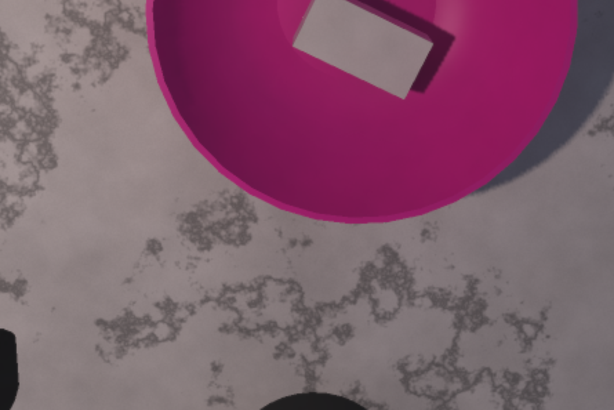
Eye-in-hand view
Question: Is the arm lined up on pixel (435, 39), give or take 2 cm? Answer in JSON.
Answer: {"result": false}

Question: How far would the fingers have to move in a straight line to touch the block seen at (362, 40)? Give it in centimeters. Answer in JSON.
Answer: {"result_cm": 29.8}

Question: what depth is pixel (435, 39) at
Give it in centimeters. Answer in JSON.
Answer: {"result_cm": 45.2}

